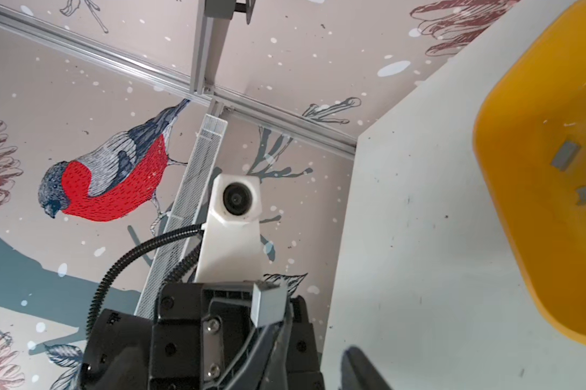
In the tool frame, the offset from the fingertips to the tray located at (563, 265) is 25.4 centimeters to the right, 11.0 centimeters down and 15.3 centimeters forward.
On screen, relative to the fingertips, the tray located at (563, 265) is higher.
